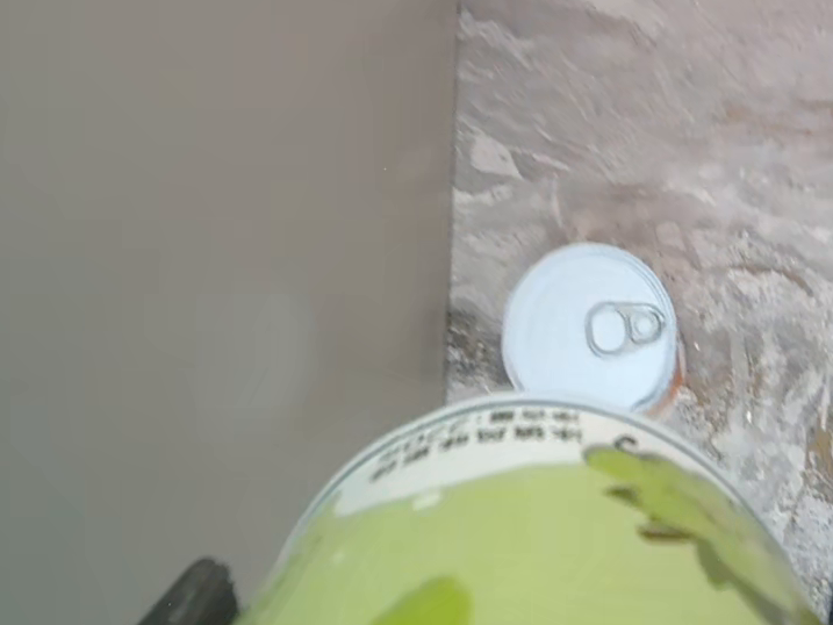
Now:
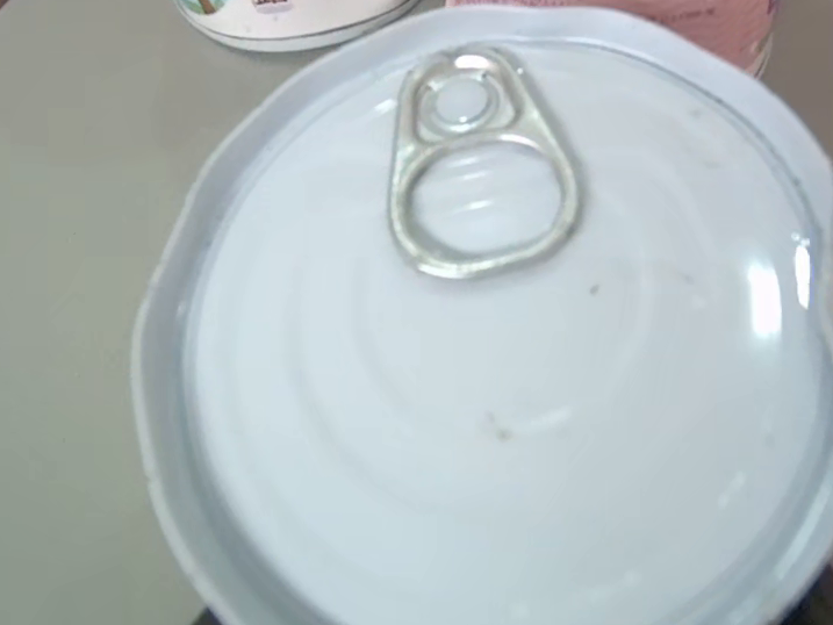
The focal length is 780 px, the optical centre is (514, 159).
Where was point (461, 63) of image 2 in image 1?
moved
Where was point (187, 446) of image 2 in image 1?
moved
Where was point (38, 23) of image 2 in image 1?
out of view
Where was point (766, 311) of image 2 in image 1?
moved
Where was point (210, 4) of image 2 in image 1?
out of view
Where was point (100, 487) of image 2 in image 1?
out of view
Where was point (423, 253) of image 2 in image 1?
moved
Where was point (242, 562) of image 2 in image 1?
moved
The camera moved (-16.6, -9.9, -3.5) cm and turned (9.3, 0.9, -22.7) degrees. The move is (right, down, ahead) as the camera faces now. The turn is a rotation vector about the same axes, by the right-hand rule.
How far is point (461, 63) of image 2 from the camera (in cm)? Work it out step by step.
Match in image 1: it moved, so can't triangulate
Estimated depth: about 10.1 cm
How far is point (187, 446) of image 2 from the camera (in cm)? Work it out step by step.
Match in image 1: it moved, so can't triangulate
Estimated depth: about 7.6 cm
